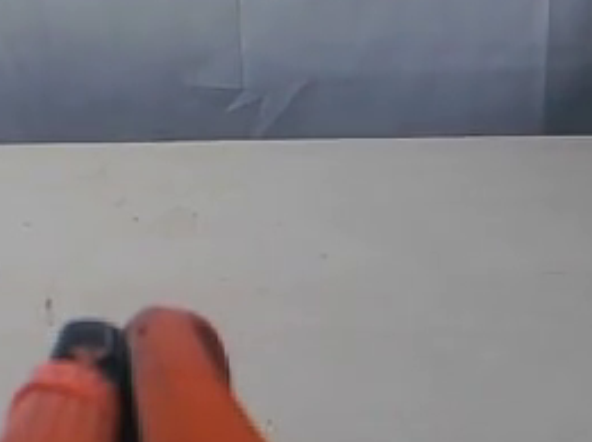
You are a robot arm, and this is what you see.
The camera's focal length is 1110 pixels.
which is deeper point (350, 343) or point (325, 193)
Point (325, 193).
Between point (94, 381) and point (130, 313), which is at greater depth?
Point (130, 313).
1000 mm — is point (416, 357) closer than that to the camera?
Yes.
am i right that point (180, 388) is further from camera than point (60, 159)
No.
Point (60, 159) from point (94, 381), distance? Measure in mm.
669 mm.
